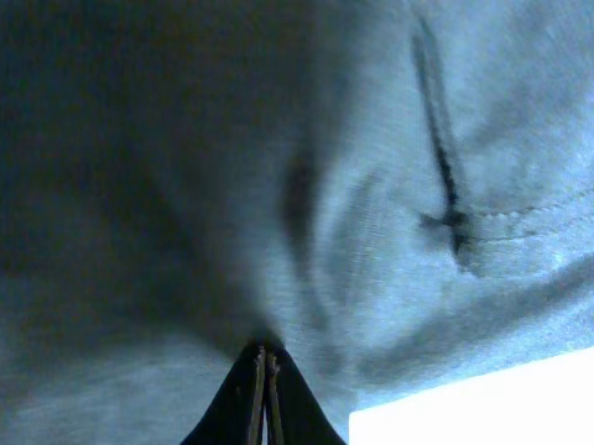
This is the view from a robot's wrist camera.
Checking: how far is point <551, 37> from my camera right now? Answer in meters. Digits only.
0.106

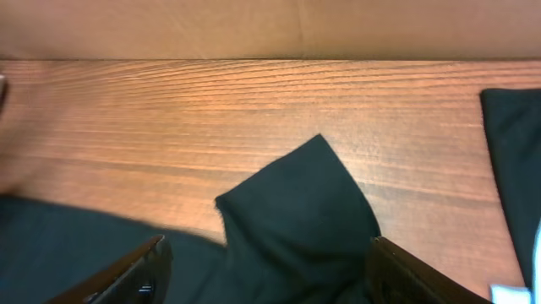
Checking: how far is point <57, 36> from my camera right now? Answer in meters. Digits only.
0.380

